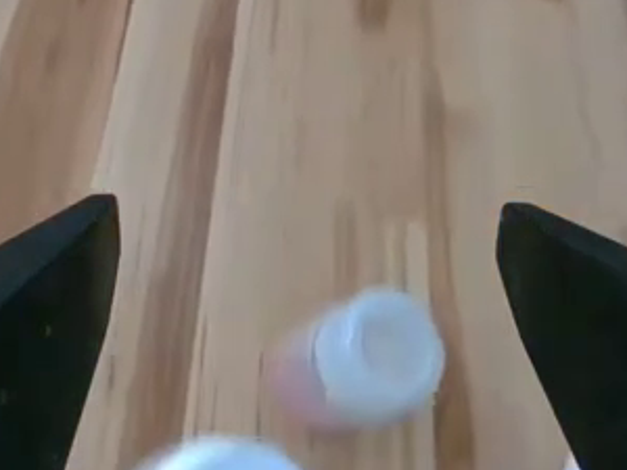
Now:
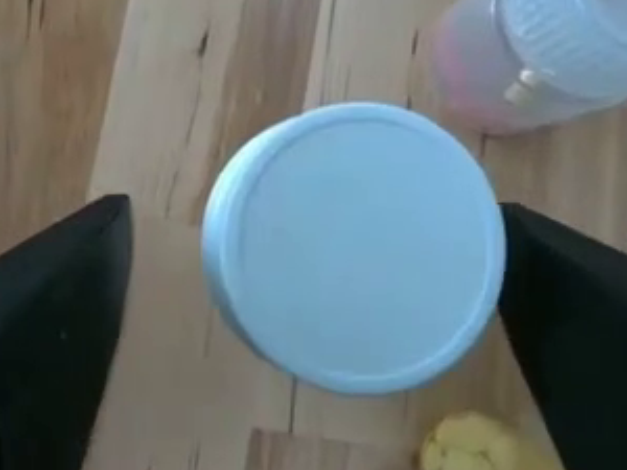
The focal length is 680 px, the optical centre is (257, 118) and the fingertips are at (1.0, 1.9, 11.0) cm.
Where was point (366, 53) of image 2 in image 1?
[227, 369]
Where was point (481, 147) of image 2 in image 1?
[310, 443]
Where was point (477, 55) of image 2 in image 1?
[303, 384]
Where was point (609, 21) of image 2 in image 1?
[375, 379]
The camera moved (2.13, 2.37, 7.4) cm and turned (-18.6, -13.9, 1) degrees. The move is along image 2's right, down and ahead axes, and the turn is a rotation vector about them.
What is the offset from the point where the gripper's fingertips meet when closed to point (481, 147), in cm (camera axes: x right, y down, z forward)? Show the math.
Same point in image 1: (310, 443)
Lens distortion: small
Without the rotation = (310, 443) rotated by (18.6, 13.9, -1) degrees = (474, 207)
Parallax in y = 207 - 147 = 60 px
Pixels from centre = 207 - 118 = 89 px
Depth = (focal length · move down - pixels from centre · move ahead) / parallax = (680 · 2.37 - 89 · 7.4) / 60 = (1611.6 - 658.6) / 60 = 953 / 60 = 15.9 cm
Right of the camera = (x - centre x) · depth / focal length = (481 - 257) · 15.9 / 680 = 5.2 cm
Down from the camera = (y - centre y) · depth / focal length = (147 - 118) · 15.9 / 680 = 0.7 cm
From the fingertips = (right, down, depth) - fingertips = (5.2, 0.7, 15.9) - (1.0, 1.9, 11.0) = (4.2, -1.2, 4.9) cm
Is that point where the fingertips would close? no
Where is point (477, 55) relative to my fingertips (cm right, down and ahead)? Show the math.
Same point in image 1: (303, 384)
Lens distortion: small
Without the rotation = (303, 384) rotated by (18.6, 13.9, -1) degrees = (470, 154)
Parallax in y = 154 - 55 = 99 px
Pixels from centre = 154 - 118 = 36 px
Depth = (focal length · move down - pixels from centre · move ahead) / parallax = (680 · 2.37 - 36 · 7.4) / 99 = (1611.6 - 266.4) / 99 = 1345.2 / 99 = 13.6 cm
Right of the camera = (x - centre x) · depth / focal length = (477 - 257) · 13.6 / 680 = 4.4 cm
Down from the camera = (y - centre y) · depth / focal length = (55 - 118) · 13.6 / 680 = -1.3 cm
From the fingertips = (right, down, depth) - fingertips = (4.4, -1.3, 13.6) - (1.0, 1.9, 11.0) = (3.4, -3.2, 2.6) cm
Is that point where the fingertips would close? no
